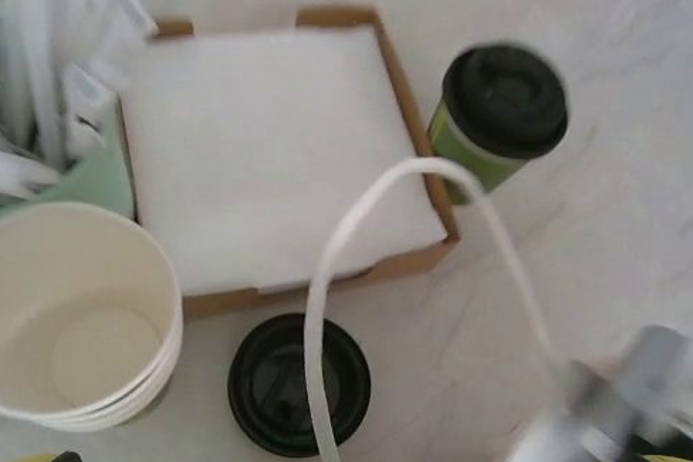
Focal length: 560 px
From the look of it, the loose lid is 36.3 centimeters from the camera.
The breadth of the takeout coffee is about 8.4 centimeters.
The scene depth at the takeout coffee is 35.0 centimeters.
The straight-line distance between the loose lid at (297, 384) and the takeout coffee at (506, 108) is 22.0 centimeters.
